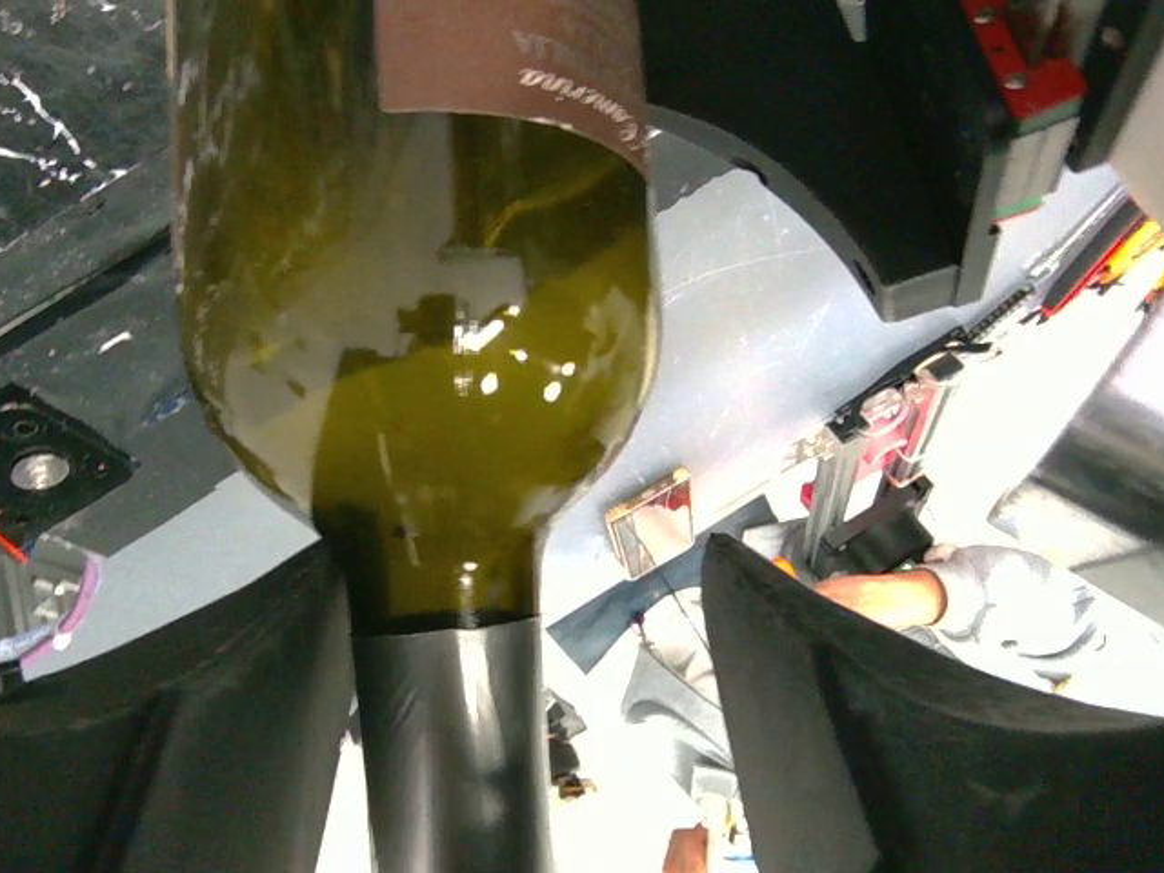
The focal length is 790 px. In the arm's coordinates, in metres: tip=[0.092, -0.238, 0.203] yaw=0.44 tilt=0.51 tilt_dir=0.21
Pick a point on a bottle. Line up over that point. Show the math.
Bottle: at (417, 299)
Spot straight below the gripper: (248, 55)
Gap right in the picture: about -0.012 m (measured parallel to the ground, though from here the point appears right of the landing spot)
Gap up in the picture: about 0.063 m (measured parallel to the ground, though from here the point appears below the landing spot)
Picture right, in the arm's axes = (cos(yaw), sin(yaw)) = (cos(0.44), sin(0.44)) = (0.905, 0.426)
Picture up, in the arm's axes = (-sin(yaw), cos(yaw)) = (-0.426, 0.905)
Move = gap right * picture right + gap up * picture up = -0.012 * (0.905, 0.426) + 0.063 * (-0.426, 0.905) = (-0.038, 0.052) m
Goal = tip + move = (0.092, -0.238) + (-0.038, 0.052) = (0.054, -0.186) m
Length of the move = sqrt((-0.038)^2 + 0.052^2) = 0.064 m
Lined up before moving (within 0.02 m)? 0.064 >= 0.02, so no
